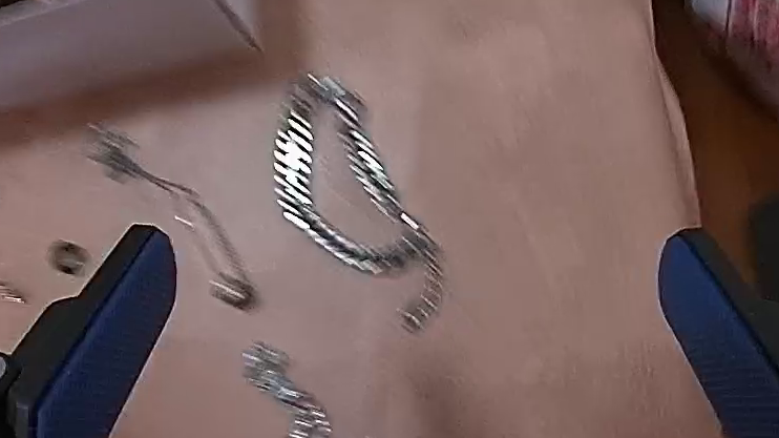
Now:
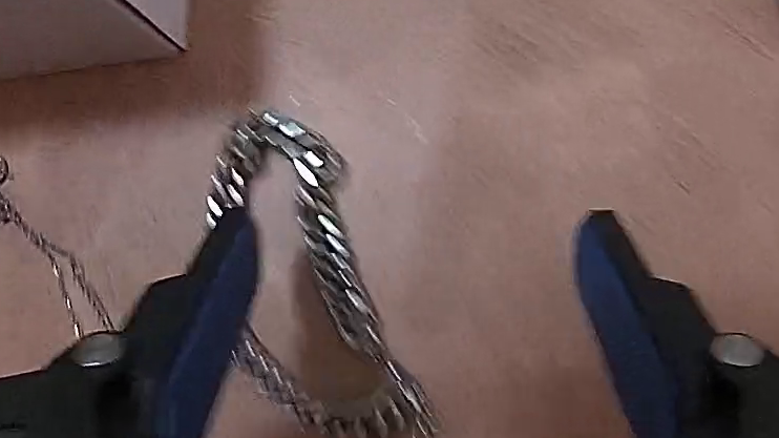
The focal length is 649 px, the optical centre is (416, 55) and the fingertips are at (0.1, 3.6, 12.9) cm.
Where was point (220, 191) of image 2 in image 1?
[291, 129]
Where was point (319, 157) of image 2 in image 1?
[350, 101]
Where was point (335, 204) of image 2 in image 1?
[363, 129]
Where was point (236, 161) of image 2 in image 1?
[299, 108]
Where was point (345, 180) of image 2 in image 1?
[368, 113]
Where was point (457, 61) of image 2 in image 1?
[429, 37]
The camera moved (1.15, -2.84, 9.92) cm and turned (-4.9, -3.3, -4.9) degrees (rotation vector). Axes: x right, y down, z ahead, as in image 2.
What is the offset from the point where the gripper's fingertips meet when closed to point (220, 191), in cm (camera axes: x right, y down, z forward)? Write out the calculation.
Same point in image 1: (291, 129)
Lens distortion: small
With the camera's turn undone = (291, 129) rotated by (4.9, 3.3, 4.9) degrees = (327, 64)
Shift in y = 64 - 191 = -127 px
Pixels from centre = 64 - 55 = 9 px
Depth = (focal length × move down - pixels from centre × move ahead) / shift = (649 × (-2.84) - 9 × 9.92) / (-127) = (-1843.16 - 89.28) / (-127) = -1932.44 / (-127) = 15.2 cm
Right of the camera ≈ -4.8 cm
Down from the camera ≈ 3.4 cm
Offset = (right, down, depth) - fingertips = (-4.8, 3.4, 15.2) - (0.1, 3.6, 12.9) = (-4.9, -0.2, 2.3) cm
Between the fingers? no
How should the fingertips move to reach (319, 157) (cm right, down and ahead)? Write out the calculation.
Same point in image 1: (350, 101)
Lens distortion: small
With the camera's turn undone = (350, 101) rotated by (4.9, 3.3, 4.9) degrees = (386, 41)
Shift in y = 41 - 157 = -116 px
Pixels from centre = 41 - 55 = -14 px
Depth = (focal length × move down - pixels from centre × move ahead) / shift = (649 × (-2.84) - (-14) × 9.92) / (-116) = (-1843.16 - (-138.88)) / (-116) = -1704.28 / (-116) = 14.7 cm
Right of the camera = (x - centre x) × depth / focal length = (319 - 416) × 14.7 / 649 = -2.2 cm
Down from the camera = (y - centre y) × depth / focal length = (157 - 55) × 14.7 / 649 = 2.3 cm
Offset = (right, down, depth) - fingertips = (-2.2, 2.3, 14.7) - (0.1, 3.6, 12.9) = (-2.3, -1.3, 1.8) cm
Between the fingers? no
